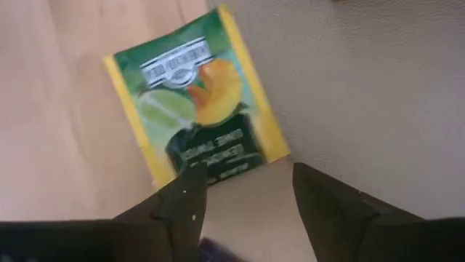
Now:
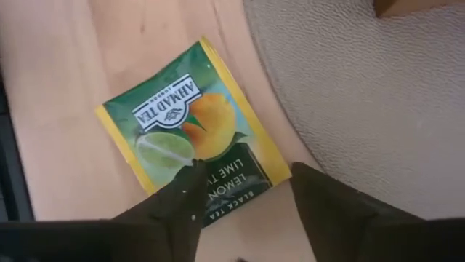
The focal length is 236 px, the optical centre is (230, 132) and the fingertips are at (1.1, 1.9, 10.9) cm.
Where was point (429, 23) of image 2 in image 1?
[381, 7]
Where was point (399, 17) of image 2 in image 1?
[354, 0]
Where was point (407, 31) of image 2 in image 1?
[361, 14]
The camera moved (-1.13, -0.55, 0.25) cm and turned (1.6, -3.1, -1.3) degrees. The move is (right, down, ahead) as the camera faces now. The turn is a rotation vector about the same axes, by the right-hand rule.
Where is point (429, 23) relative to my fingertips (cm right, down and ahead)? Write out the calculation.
In image 1: (381, 7)
Lens distortion: small
With the camera's turn undone = (381, 7) rotated by (-1.6, 3.1, 1.3) degrees = (400, 15)
Disparity in x = 400 - 429 = -29 px
Pixels from centre = 400 - 230 = 170 px
Depth = (focal length * move right - pixels from centre * move ahead) / disparity = (236 * (-1.13) - 170 * 0.25) / (-29) = (-266.68 - 42.5) / (-29) = -309.18 / (-29) = 10.7 cm
Right of the camera = (x - centre x) * depth / focal length = (429 - 230) * 10.7 / 236 = 9.0 cm
Down from the camera = (y - centre y) * depth / focal length = (23 - 132) * 10.7 / 236 = -4.9 cm
Offset = (right, down, depth) - fingertips = (9.0, -4.9, 10.7) - (1.1, 1.9, 10.9) = (7.9, -6.8, -0.2) cm
Between the fingers? no
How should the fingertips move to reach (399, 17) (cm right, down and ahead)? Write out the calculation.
In image 1: (354, 0)
Lens distortion: small
With the camera's turn undone = (354, 0) rotated by (-1.6, 3.1, 1.3) degrees = (372, 8)
Disparity in x = 372 - 399 = -27 px
Pixels from centre = 372 - 230 = 142 px
Depth = (focal length * move right - pixels from centre * move ahead) / disparity = (236 * (-1.13) - 142 * 0.25) / (-27) = (-266.68 - 35.5) / (-27) = -302.18 / (-27) = 11.2 cm
Right of the camera = (x - centre x) * depth / focal length = (399 - 230) * 11.2 / 236 = 8.0 cm
Down from the camera = (y - centre y) * depth / focal length = (17 - 132) * 11.2 / 236 = -5.5 cm
Offset = (right, down, depth) - fingertips = (8.0, -5.5, 11.2) - (1.1, 1.9, 10.9) = (6.9, -7.4, 0.3) cm
Between the fingers? no
